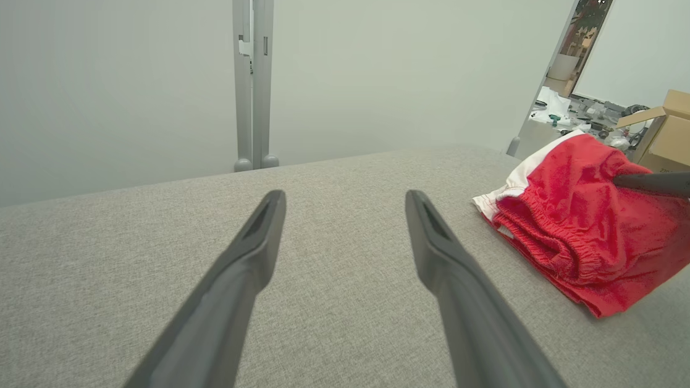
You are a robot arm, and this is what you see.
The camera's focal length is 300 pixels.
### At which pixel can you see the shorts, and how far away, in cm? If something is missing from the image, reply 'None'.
column 585, row 230, 29.3 centimeters

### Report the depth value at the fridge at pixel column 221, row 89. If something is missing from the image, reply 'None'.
None

